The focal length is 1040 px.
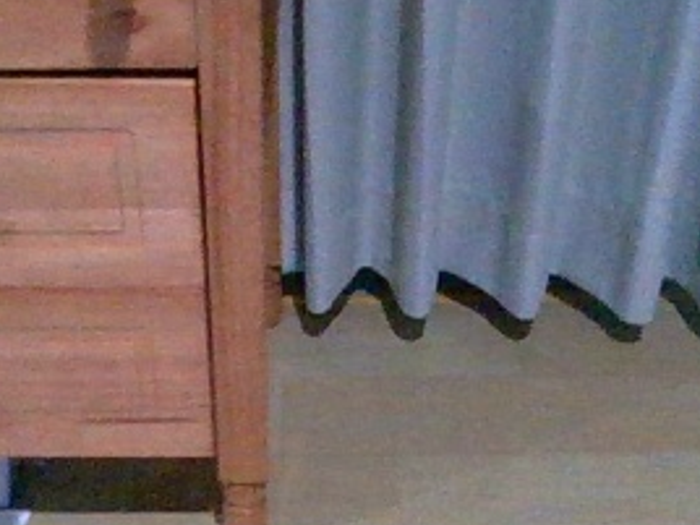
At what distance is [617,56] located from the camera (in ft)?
3.339

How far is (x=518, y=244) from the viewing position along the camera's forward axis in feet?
3.442

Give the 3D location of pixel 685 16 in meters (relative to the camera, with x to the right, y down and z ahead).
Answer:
(0.301, -0.220, 0.953)

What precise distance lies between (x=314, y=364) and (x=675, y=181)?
16.38 inches

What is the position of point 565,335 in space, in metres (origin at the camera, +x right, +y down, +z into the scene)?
(0.242, 0.083, 1.177)

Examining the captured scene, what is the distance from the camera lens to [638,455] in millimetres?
1006

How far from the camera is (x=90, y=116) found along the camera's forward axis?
665 mm

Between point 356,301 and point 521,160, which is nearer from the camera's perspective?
point 521,160

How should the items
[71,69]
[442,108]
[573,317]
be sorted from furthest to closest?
[573,317]
[442,108]
[71,69]

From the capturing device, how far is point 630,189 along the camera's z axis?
1057 mm

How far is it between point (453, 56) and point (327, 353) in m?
0.359

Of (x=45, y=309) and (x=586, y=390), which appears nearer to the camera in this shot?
(x=45, y=309)

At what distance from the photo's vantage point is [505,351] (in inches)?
45.43

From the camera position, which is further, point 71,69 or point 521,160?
point 521,160

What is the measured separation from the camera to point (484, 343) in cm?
116.9

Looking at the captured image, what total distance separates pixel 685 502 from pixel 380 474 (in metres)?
0.281

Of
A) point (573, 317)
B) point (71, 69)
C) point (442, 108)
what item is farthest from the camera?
point (573, 317)

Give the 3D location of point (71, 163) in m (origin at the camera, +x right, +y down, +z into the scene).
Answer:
(-0.181, -0.064, 0.678)

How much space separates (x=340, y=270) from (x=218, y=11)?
0.497m

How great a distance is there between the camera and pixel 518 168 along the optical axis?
102.6 cm

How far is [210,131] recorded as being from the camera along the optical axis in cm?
66.9

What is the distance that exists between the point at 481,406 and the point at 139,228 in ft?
1.626

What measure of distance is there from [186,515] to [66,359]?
234 millimetres
